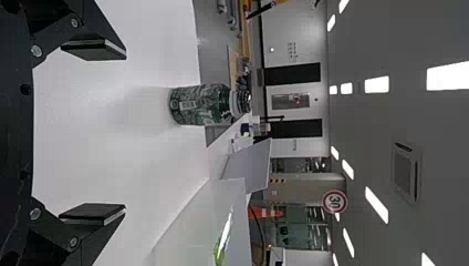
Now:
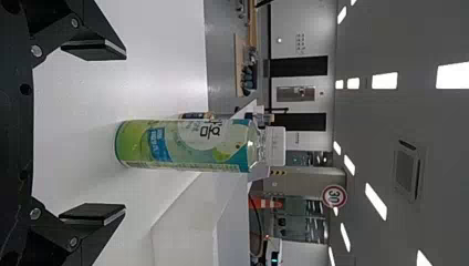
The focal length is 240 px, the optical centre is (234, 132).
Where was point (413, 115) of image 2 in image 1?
[407, 117]
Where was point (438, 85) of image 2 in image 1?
[429, 87]
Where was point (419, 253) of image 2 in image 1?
[423, 255]
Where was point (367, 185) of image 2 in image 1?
[367, 189]
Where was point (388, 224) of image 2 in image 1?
[390, 227]
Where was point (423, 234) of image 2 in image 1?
[425, 236]
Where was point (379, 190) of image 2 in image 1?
[379, 193]
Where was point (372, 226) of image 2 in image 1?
[374, 230]
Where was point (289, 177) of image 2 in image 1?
[288, 185]
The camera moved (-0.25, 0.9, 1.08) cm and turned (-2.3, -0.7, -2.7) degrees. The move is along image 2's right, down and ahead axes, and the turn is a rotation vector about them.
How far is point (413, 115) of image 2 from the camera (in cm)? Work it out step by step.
Same point in image 1: (407, 117)
Lens distortion: small
With the camera's turn undone = (407, 117) rotated by (2.3, 0.7, 2.7) degrees = (413, 115)
Disparity in x = 413 - 413 = 0 px, too small to triangulate
Depth by eye ≈ 352.8 cm
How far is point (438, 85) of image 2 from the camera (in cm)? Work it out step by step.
Same point in image 1: (429, 87)
Lens distortion: small
With the camera's turn undone = (429, 87) rotated by (2.3, 0.7, 2.7) degrees = (438, 86)
Disparity in y = 86 - 85 = 1 px, too small to triangulate
Depth by eye ≈ 285.6 cm
